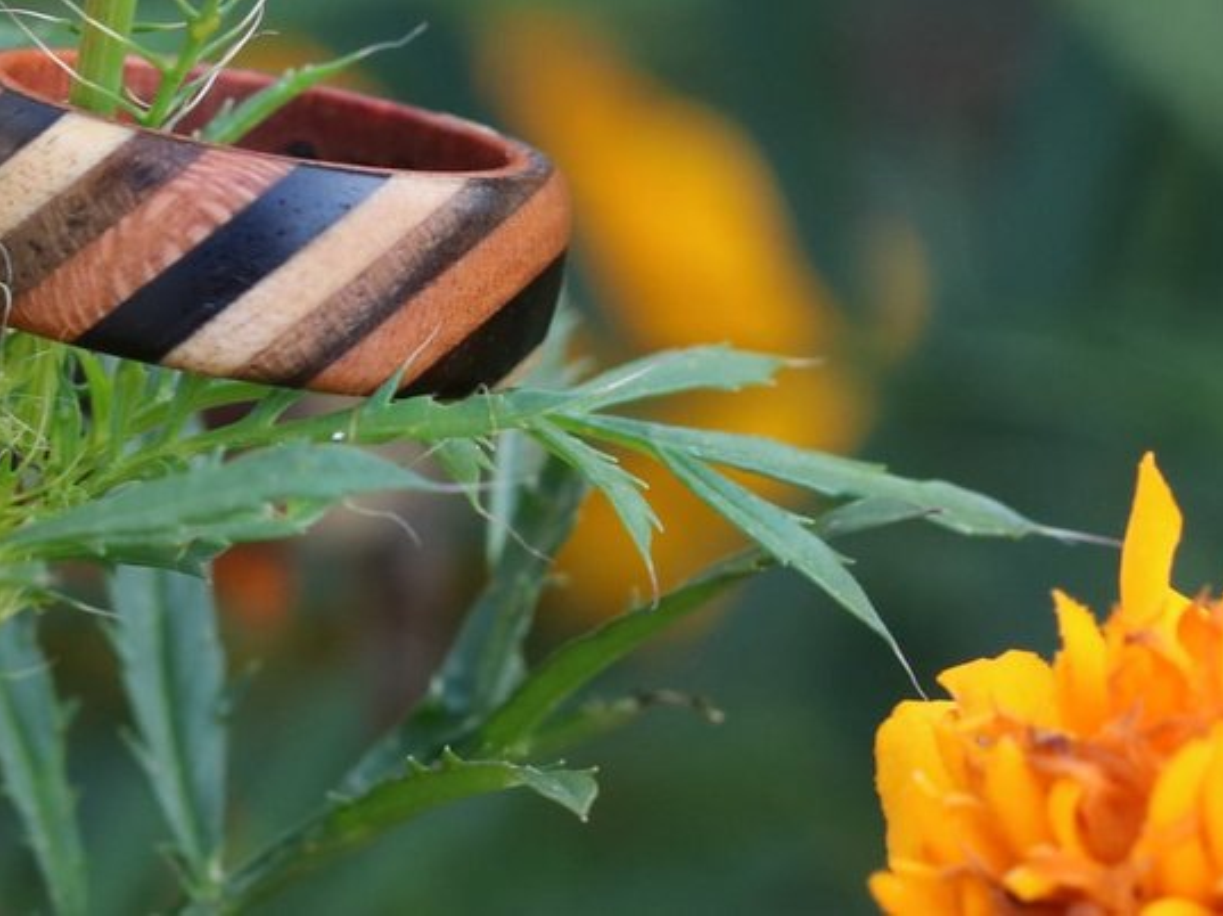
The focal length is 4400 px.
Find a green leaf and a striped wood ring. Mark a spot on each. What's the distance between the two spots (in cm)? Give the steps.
Green leaf: pixel (821, 475), depth ≈ 15.1 cm
Striped wood ring: pixel (240, 233), depth ≈ 14.5 cm
Difference across the image ≈ 2.1 cm
Depth difference = 15.1 - 14.5 = 0.6 cm
Distance = √(difference across the image² + depth difference²) = √(2.1² + 0.6²) = 2.2 cm
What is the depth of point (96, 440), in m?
0.152
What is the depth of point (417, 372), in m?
0.150
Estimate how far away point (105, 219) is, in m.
0.145
